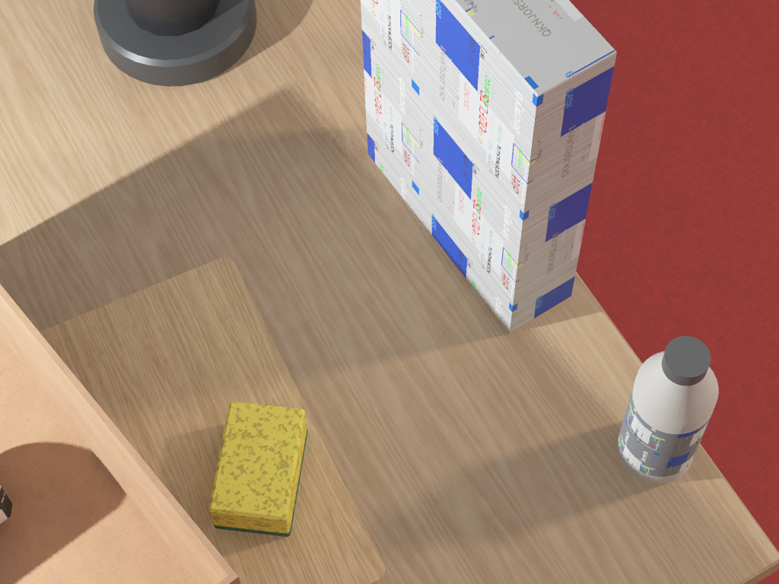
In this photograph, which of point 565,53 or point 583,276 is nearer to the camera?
point 565,53

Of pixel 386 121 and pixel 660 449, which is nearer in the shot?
pixel 660 449

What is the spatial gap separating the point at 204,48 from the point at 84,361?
11.22 inches

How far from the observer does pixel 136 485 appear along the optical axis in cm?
102.3

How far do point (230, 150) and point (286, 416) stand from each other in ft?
0.869

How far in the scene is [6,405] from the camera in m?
1.148

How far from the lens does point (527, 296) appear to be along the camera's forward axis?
1137 millimetres

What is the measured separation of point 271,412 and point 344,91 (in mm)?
318

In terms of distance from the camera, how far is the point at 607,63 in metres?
0.926

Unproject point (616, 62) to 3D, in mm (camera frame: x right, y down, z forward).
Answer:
(327, -331, 2209)

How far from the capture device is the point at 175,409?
114.7cm

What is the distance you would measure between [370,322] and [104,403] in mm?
210

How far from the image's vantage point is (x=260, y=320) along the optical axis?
1182 millimetres

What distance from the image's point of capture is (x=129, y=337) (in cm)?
117.7

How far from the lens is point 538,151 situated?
3.160 ft

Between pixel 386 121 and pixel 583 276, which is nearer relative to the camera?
pixel 386 121

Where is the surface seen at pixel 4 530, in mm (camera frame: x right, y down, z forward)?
(-276, 171, 1100)
